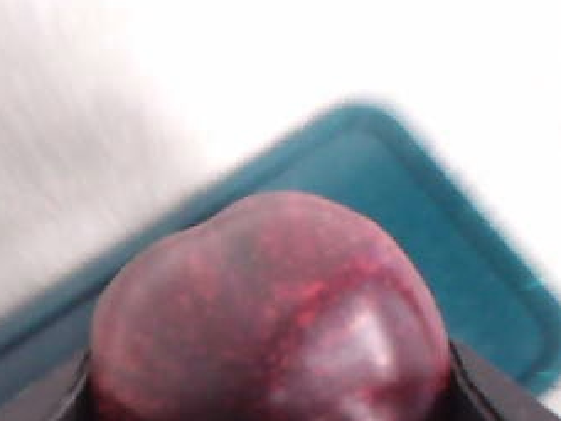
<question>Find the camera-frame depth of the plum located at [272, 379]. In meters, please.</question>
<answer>about 0.094 meters</answer>
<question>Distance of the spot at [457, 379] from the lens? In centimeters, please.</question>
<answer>about 11.0 centimeters</answer>
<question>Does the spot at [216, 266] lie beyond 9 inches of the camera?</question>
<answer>no</answer>
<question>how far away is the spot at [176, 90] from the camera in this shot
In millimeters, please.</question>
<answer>about 371 millimeters</answer>
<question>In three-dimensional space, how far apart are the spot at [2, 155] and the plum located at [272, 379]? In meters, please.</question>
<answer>about 0.285 meters</answer>
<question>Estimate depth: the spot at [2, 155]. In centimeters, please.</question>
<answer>about 34.7 centimeters</answer>
